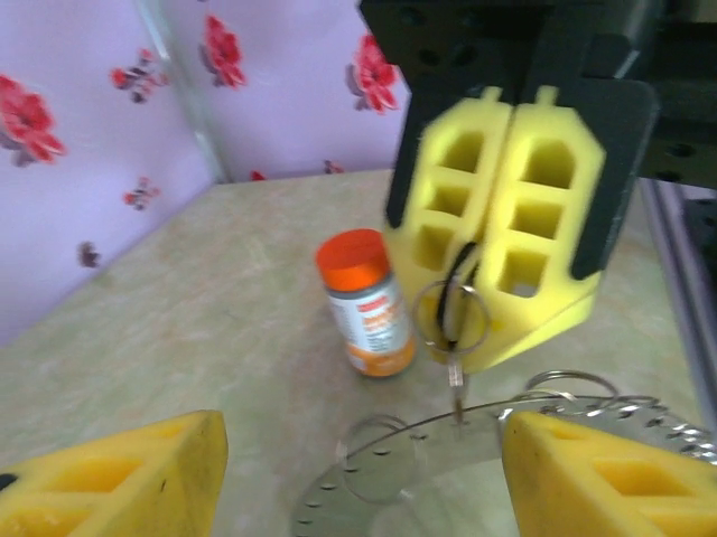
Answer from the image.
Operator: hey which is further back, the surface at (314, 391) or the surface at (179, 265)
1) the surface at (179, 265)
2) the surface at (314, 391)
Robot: 1
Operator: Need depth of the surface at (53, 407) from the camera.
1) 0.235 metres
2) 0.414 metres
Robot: 2
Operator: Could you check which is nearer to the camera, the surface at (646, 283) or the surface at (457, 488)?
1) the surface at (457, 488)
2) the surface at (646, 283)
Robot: 1
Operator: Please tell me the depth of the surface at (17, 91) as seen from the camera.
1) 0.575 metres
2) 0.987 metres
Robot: 1
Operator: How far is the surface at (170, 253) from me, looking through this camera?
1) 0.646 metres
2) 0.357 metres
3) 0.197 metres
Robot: 1
